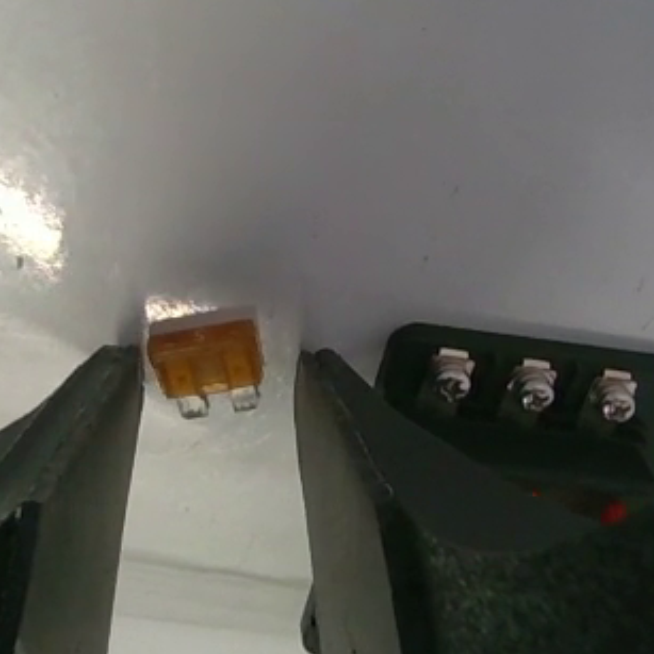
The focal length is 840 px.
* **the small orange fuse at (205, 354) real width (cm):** 1.8
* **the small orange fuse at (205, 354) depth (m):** 0.141
